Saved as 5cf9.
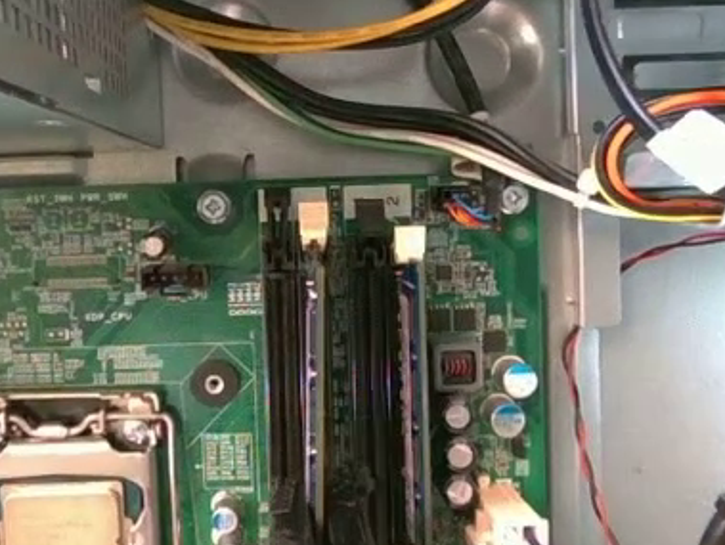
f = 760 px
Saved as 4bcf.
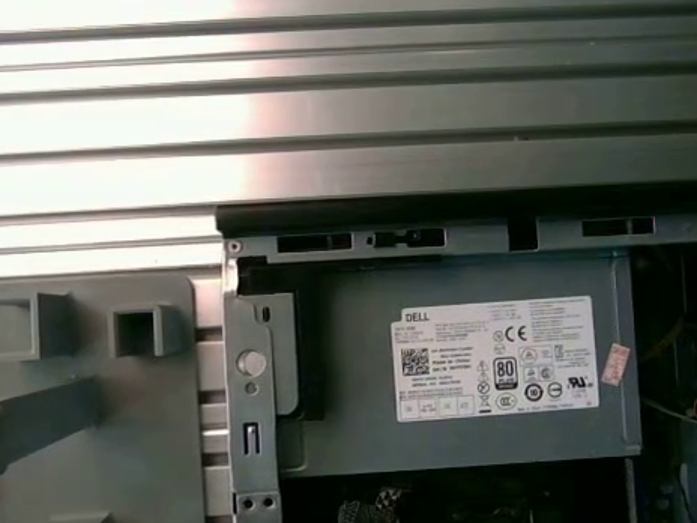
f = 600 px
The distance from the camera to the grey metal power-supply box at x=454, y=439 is 22.1 centimeters.
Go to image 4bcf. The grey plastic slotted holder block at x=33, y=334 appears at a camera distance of 32.7 centimeters.
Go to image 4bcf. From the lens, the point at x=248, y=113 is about 39.1 centimeters away.
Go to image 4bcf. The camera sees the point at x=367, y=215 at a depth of 21.4 centimeters.
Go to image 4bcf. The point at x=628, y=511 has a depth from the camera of 34.3 centimeters.
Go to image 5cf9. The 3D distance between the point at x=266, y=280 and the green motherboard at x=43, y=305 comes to 5.6 centimeters.
